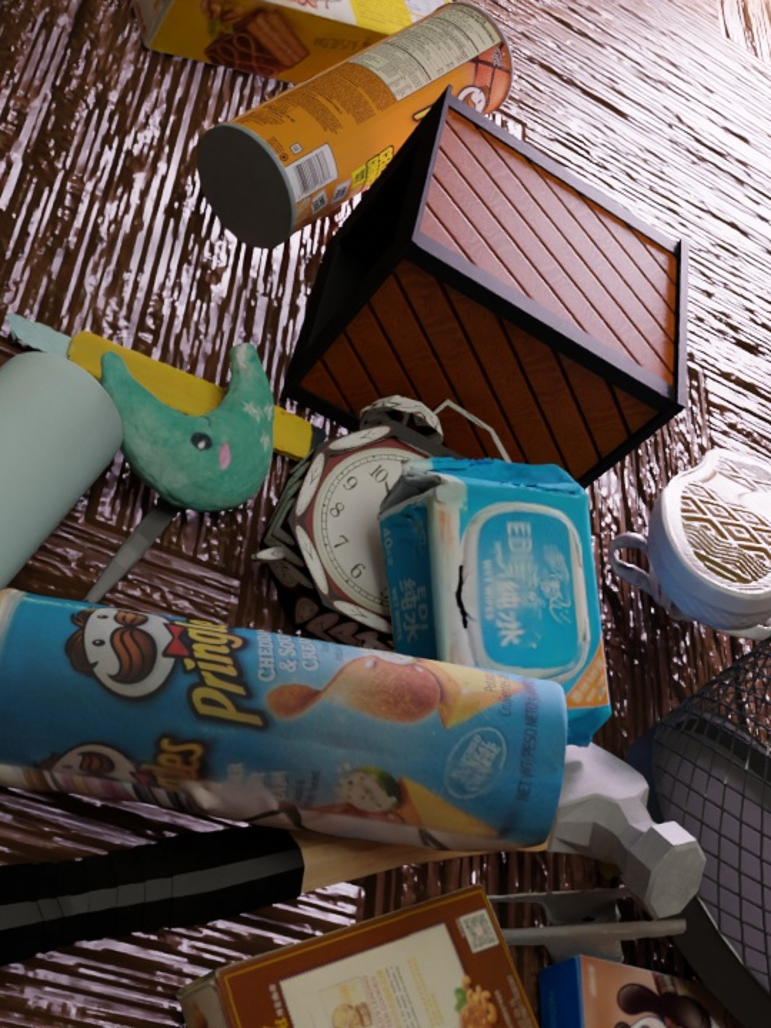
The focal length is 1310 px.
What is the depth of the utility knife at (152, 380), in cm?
67.9
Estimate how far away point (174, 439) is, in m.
0.628
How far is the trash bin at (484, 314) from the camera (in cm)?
75.0
